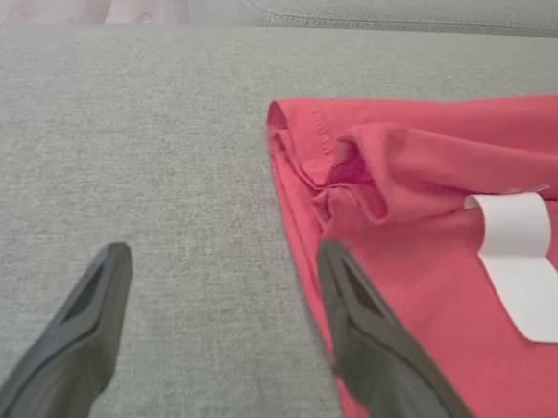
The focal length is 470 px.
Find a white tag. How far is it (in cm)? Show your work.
Location: (525, 281)
Edges: (499, 195), (554, 343)
Apparent size = sqrt((554 - 499)^2 + (343 - 195)^2) = 158 px
Actual size ≈ 5.2 cm
Distance = focal length * actual size / apparent size = 470 * 5.2 / 158 = 15.5 cm
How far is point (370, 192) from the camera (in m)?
0.167
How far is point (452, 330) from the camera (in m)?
0.144
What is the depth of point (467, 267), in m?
0.159
